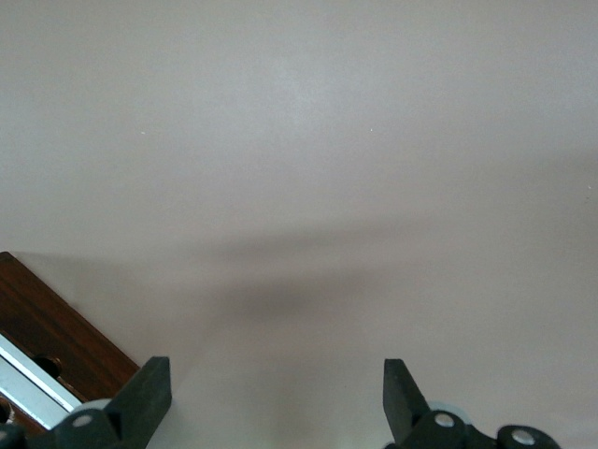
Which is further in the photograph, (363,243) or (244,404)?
(244,404)

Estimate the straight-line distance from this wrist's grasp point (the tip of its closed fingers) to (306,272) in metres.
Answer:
0.409

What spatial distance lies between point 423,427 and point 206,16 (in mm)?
538

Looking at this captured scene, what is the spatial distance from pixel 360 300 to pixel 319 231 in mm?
133

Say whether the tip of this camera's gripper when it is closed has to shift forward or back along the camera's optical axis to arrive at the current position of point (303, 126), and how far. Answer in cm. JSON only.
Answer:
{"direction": "forward", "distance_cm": 35.5}

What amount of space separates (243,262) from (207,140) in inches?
7.46

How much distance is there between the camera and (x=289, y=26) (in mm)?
487

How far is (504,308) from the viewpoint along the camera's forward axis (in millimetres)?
590

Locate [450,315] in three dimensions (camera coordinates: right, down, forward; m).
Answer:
(0.244, 0.140, 0.592)

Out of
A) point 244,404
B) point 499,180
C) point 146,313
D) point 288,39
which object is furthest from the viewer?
point 244,404

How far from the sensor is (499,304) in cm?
58.8

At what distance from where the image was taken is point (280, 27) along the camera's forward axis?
48.7cm

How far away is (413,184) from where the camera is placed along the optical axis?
0.540 m

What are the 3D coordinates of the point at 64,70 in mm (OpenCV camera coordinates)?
(-328, -220, 497)

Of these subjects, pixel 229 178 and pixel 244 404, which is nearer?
pixel 229 178

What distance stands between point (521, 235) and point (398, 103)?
282mm

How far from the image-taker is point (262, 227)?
553 millimetres

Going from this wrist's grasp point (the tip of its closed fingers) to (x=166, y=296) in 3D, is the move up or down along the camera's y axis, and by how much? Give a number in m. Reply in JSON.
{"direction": "down", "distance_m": 0.053}

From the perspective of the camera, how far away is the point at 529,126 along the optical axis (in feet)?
1.713

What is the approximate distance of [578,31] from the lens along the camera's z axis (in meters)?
0.493

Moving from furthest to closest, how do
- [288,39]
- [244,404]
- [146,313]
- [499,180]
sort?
[244,404]
[146,313]
[499,180]
[288,39]

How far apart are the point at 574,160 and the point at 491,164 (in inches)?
4.88

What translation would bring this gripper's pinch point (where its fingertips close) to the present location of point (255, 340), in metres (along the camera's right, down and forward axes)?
(-0.064, 0.131, 0.435)

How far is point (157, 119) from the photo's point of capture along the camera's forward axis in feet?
1.685

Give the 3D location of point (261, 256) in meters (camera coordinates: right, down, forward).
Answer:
(-0.063, 0.042, 0.564)

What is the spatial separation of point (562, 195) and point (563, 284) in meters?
0.147
